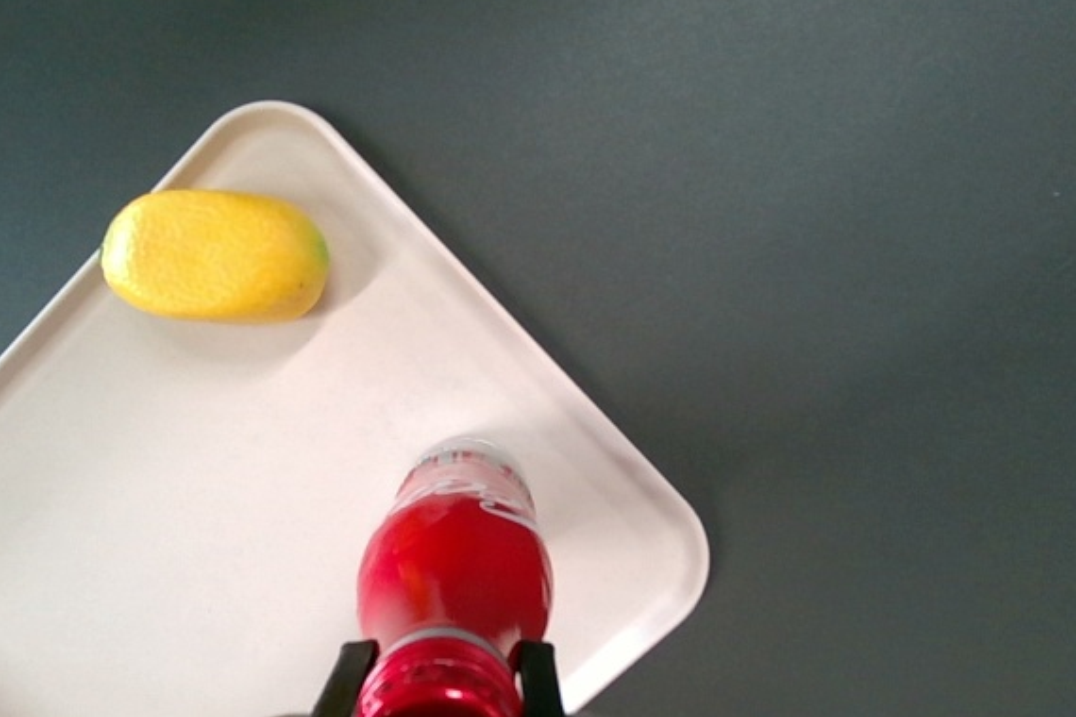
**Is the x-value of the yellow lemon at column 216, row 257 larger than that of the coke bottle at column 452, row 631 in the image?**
No

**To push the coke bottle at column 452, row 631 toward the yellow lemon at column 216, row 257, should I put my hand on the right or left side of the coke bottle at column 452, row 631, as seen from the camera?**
Right

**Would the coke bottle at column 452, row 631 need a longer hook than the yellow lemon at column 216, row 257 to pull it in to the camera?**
No

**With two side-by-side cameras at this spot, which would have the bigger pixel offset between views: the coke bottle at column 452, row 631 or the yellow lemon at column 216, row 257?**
The coke bottle

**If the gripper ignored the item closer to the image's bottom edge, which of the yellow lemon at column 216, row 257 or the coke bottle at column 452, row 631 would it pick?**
The yellow lemon

